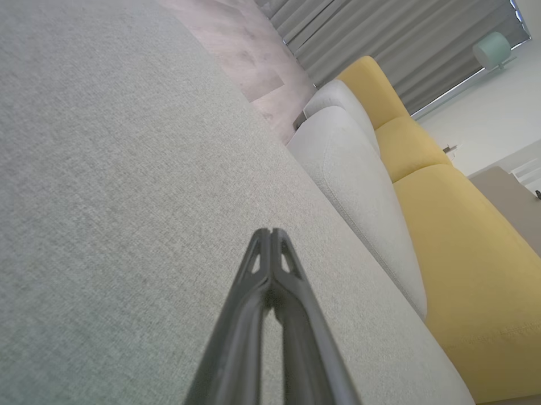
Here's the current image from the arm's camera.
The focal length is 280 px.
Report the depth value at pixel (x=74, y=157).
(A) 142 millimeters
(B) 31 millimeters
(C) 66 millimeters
(A)

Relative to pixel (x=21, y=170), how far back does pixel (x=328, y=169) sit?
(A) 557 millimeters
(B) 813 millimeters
(A)

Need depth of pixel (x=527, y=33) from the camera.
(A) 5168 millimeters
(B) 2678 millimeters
(B)

